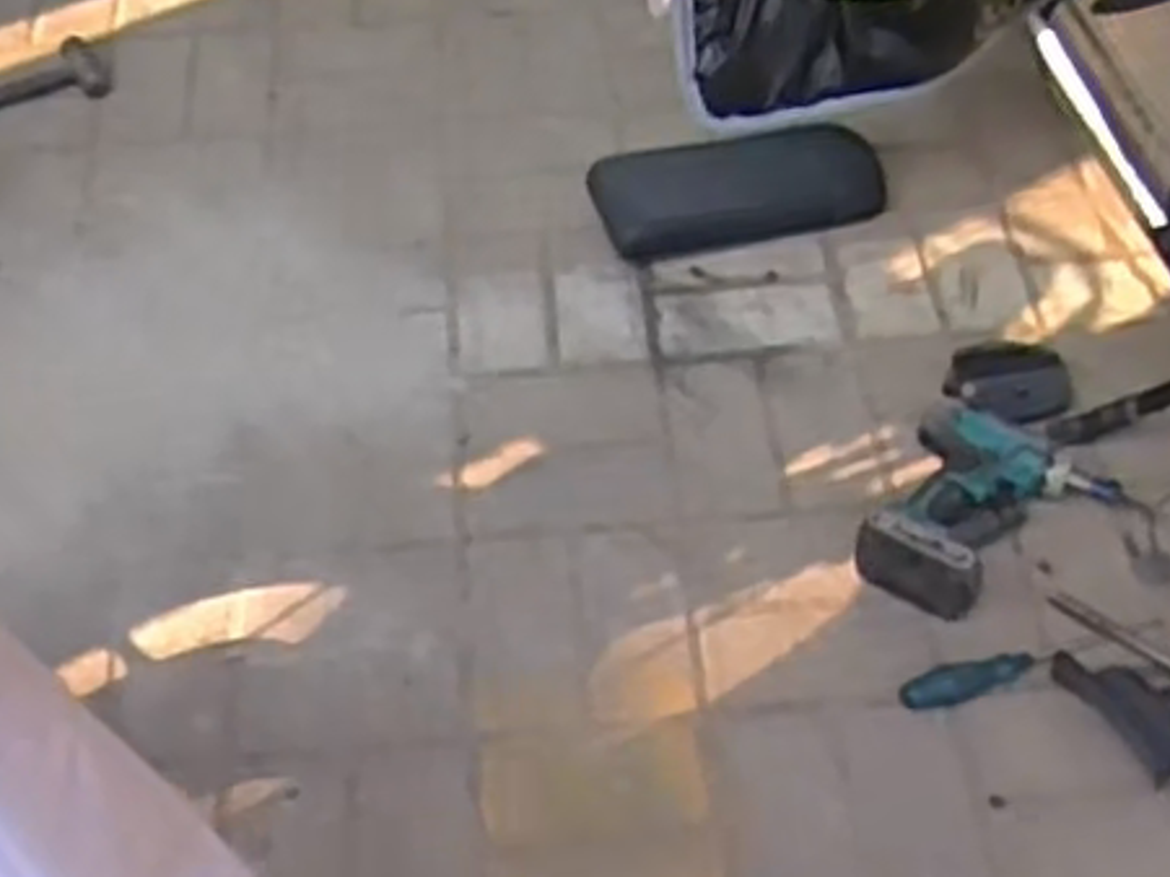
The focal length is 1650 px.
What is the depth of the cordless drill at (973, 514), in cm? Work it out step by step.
Opposite edges: (945, 401), (1127, 506)
Real span ≈ 18.1 cm
Span in pixels = sqrt((1127 - 945)^2 + (506 - 401)^2) = 210 px
Distance from the camera = focal length * real span / span in pixels = 1650 * 18.1 / 210 = 142.2 cm
